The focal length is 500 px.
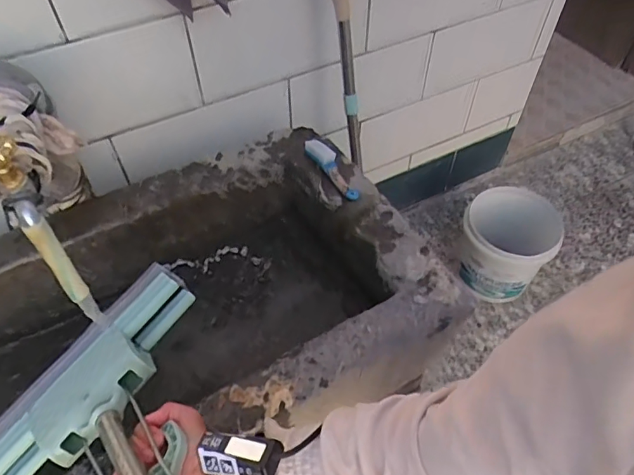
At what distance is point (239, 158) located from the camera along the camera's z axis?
92.0 centimetres

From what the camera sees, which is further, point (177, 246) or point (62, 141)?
point (177, 246)

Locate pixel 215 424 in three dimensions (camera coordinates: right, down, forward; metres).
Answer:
(-0.132, 0.244, 0.652)

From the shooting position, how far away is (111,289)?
0.898 meters

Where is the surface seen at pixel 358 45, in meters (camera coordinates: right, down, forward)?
(0.099, -0.458, 1.191)

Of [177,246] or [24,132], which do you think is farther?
[177,246]

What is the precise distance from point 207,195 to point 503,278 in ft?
2.952

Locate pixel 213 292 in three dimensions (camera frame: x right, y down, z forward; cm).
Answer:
(-19.5, 10.4, 94.5)

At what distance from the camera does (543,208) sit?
1.553m

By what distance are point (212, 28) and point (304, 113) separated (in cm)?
28.8

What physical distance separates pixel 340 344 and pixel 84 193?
515mm

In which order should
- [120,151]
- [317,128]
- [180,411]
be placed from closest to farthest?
[180,411] → [120,151] → [317,128]

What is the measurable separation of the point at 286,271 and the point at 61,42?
53.7 centimetres

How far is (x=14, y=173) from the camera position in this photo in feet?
1.664

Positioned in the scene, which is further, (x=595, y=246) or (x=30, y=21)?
(x=595, y=246)

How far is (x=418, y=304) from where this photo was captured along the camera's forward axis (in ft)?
2.494

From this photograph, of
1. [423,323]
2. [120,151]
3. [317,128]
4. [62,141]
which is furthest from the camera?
[317,128]

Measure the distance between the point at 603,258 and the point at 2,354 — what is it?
168.0 cm

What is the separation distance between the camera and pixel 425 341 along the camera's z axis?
2.468 feet

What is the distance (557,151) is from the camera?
1809 millimetres

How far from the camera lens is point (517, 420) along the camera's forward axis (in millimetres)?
236

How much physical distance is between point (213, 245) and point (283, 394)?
363mm

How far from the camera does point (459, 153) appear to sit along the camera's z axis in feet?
5.246
